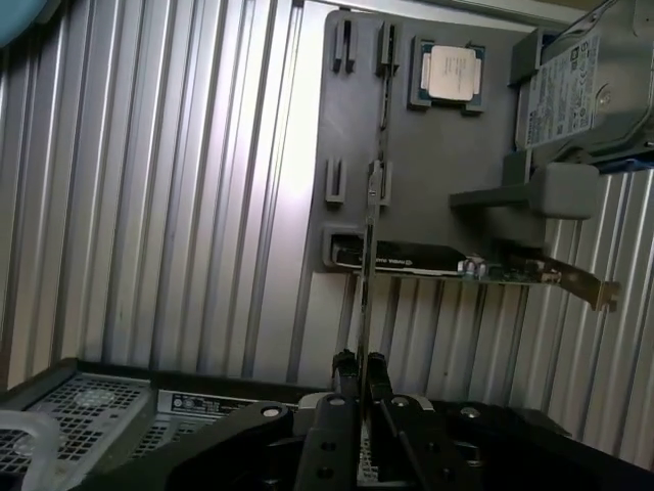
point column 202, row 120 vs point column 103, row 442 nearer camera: point column 103, row 442
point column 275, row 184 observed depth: 34 cm
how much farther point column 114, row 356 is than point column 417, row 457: 25 cm
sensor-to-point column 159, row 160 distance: 33 cm
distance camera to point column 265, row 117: 33 cm
